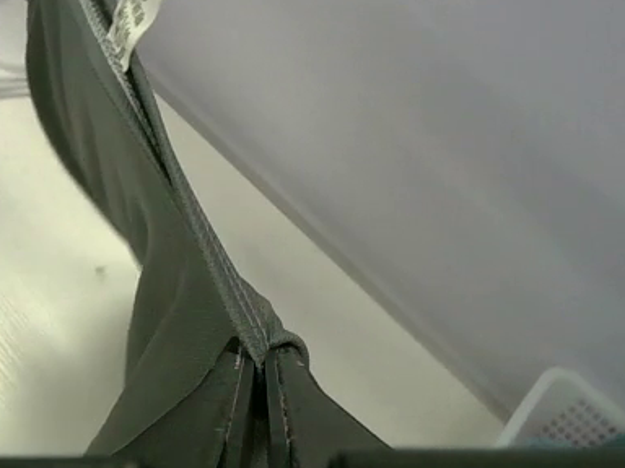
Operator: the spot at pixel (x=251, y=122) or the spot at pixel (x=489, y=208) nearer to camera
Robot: spot at pixel (x=489, y=208)
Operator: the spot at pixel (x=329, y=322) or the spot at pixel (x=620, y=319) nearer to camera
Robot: spot at pixel (x=620, y=319)
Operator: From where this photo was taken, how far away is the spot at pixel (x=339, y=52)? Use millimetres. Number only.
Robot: 743
